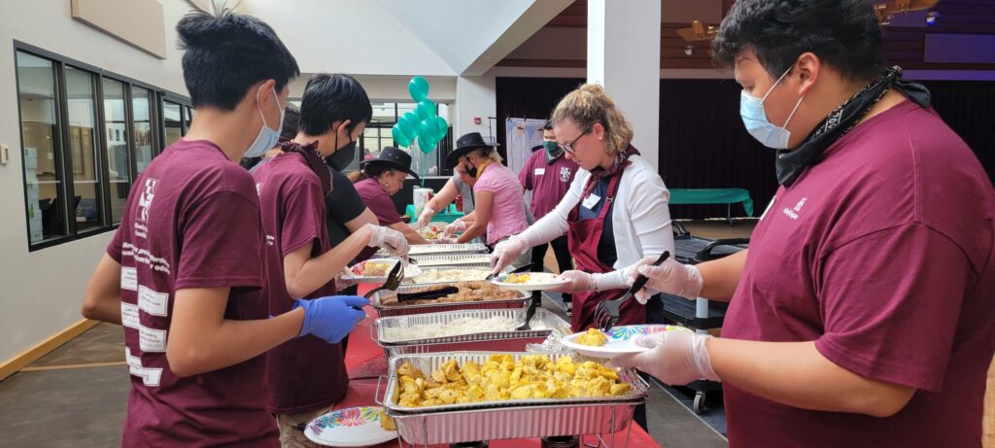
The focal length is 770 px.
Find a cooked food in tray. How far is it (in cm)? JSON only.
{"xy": [506, 380], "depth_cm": 153.6}
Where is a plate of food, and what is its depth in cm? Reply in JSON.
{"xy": [613, 339], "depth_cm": 162.8}
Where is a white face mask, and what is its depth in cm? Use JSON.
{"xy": [761, 120], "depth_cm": 131.4}
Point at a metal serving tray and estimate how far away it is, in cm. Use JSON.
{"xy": [481, 360], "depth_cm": 168.4}
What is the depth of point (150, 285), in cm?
130.2
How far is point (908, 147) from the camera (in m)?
1.075
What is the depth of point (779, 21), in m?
1.202
